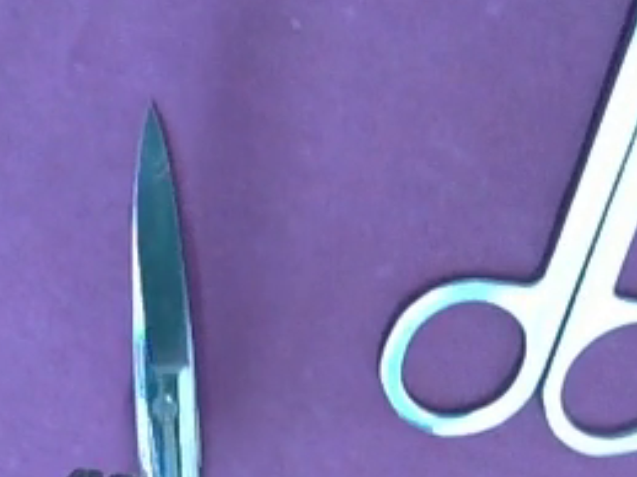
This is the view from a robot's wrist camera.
the spot at (616, 347) depth: 16.8 centimeters
the spot at (180, 402) depth: 15.8 centimeters
the spot at (399, 50) depth: 14.6 centimeters
the spot at (106, 328) depth: 15.3 centimeters
the spot at (456, 205) depth: 15.6 centimeters
